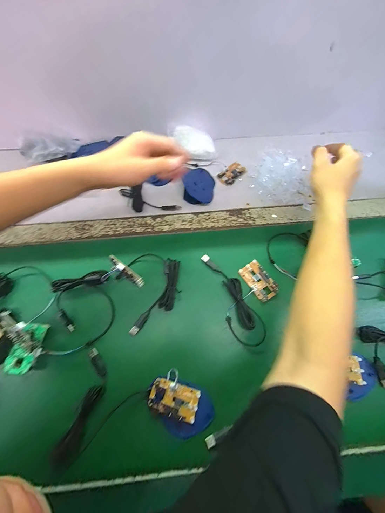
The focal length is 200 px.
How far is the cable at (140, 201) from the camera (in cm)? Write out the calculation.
Edge pixels: (119, 191), (181, 207)
Real size ≈ 15.1 cm
Size in pixels = sqrt((181 - 119)^2 + (207 - 191)^2) = 64 px
Depth = focal length * real size / size in pixels = 200 * 15.1 / 64 = 47.2 cm
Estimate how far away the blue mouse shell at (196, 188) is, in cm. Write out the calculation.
Edge pixels: (198, 167), (198, 204)
Real size ≈ 8.9 cm
Size in pixels = 204 - 167 = 37 px
Depth = focal length * real size / size in pixels = 200 * 8.9 / 37 = 48.1 cm
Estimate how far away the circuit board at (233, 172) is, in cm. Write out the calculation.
Edge pixels: (221, 183), (243, 166)
Real size ≈ 7.0 cm
Size in pixels = sqrt((243 - 221)^2 + (183 - 166)^2) = 28 px
Depth = focal length * real size / size in pixels = 200 * 7.0 / 28 = 50.0 cm
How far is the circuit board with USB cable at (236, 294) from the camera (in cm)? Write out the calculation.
Edge pixels: (207, 254), (244, 346)
Real size ≈ 19.3 cm
Size in pixels = sqrt((244 - 207)^2 + (346 - 254)^2) = 99 px
Depth = focal length * real size / size in pixels = 200 * 19.3 / 99 = 39.0 cm
